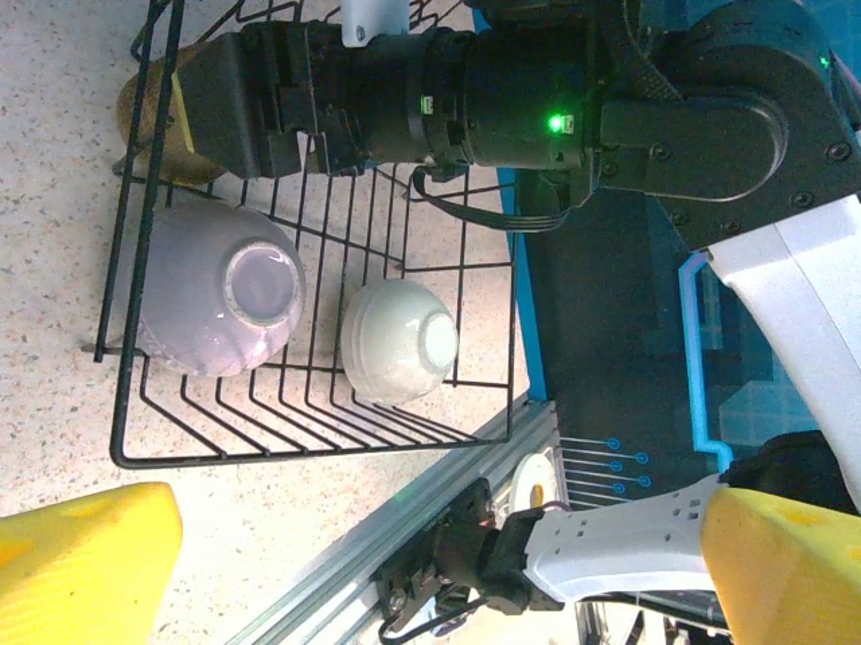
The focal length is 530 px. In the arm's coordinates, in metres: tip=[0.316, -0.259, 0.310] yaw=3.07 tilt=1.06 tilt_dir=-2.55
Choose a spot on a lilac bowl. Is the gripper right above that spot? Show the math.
Lilac bowl: at (222, 289)
Going straight down, the gripper lands: left of the image
Gap right in the image ≈ 0.081 m
Gap up in the image ≈ 0.069 m
Image right, in the arm's axes = (cos(yaw), sin(yaw)) = (cos(3.07), sin(3.07)) = (-0.997, 0.072)
Image up, in the arm's axes = (-sin(yaw), cos(yaw)) = (-0.072, -0.997)
Move = gap right × image right + gap up × image up = 0.081 × (-0.997, 0.072) + 0.069 × (-0.072, -0.997) = (-0.086, -0.063) m
New position = tip + move = (0.316, -0.259) + (-0.086, -0.063) = (0.230, -0.322) m
Length of the move = √((-0.086)² + (-0.063)²) = 0.107 m
Lined up (within 0.02 m)? 0.107 ≥ 0.02, so no
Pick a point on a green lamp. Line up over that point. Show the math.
Green lamp: at (556, 124)
Going straight down, the gripper lands: left of the image
Gap right in the image ≈ 0.101 m
Gap up in the image ≈ 0.118 m
Image right, in the arm's axes = (cos(yaw), sin(yaw)) = (cos(3.07), sin(3.07)) = (-0.997, 0.072)
Image up, in the arm's axes = (-sin(yaw), cos(yaw)) = (-0.072, -0.997)
Move = gap right × image right + gap up × image up = 0.101 × (-0.997, 0.072) + 0.118 × (-0.072, -0.997) = (-0.109, -0.110) m
New position = tip + move = (0.316, -0.259) + (-0.109, -0.110) = (0.207, -0.369) m
Length of the move = √((-0.109)² + (-0.110)²) = 0.155 m
Lined up before the move (within 0.02 m)? 0.155 ≥ 0.02, so no
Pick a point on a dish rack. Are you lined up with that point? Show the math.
Dish rack: at (323, 229)
Going straight down, the gripper lands: left of the image
Gap right in the image ≈ 0.221 m
Gap up in the image ≈ 0.147 m
Image right, in the arm's axes = (cos(yaw), sin(yaw)) = (cos(3.07), sin(3.07)) = (-0.997, 0.072)
Image up, in the arm's axes = (-sin(yaw), cos(yaw)) = (-0.072, -0.997)
Move = gap right × image right + gap up × image up = 0.221 × (-0.997, 0.072) + 0.147 × (-0.072, -0.997) = (-0.231, -0.131) m
New position = tip + move = (0.316, -0.259) + (-0.231, -0.131) = (0.085, -0.390) m
Length of the move = √((-0.231)² + (-0.131)²) = 0.266 m
Lined up (within 0.02 m)? 0.266 ≥ 0.02, so no
